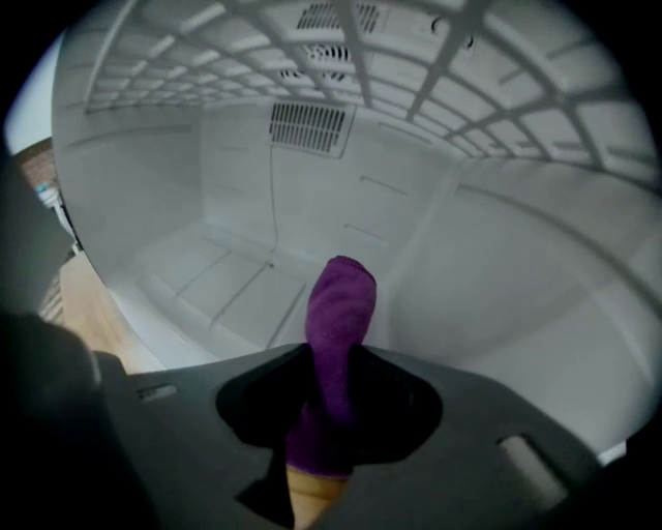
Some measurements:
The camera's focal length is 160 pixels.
### How far away from the viewer does point (308,146) sit?
1) 27.2 cm
2) 14.9 cm
3) 4.5 cm
4) 8.2 cm
2) 14.9 cm

### How far away from the viewer does the purple cloth located at (339,300) sit?
1) 40.3 cm
2) 5.8 cm
3) 21.1 cm
4) 11.1 cm
4) 11.1 cm

### How far away from the viewer does point (313,323) sit?
1) 5.6 cm
2) 1.5 cm
3) 10.8 cm
4) 2.9 cm
3) 10.8 cm

### How far away from the viewer does point (412,146) sit?
1) 12.5 cm
2) 8.1 cm
1) 12.5 cm

### How far away from the viewer does point (384,202) sit?
1) 8.0 cm
2) 16.3 cm
2) 16.3 cm

### How far away from the viewer does point (210,157) sit?
1) 11.6 cm
2) 17.2 cm
2) 17.2 cm

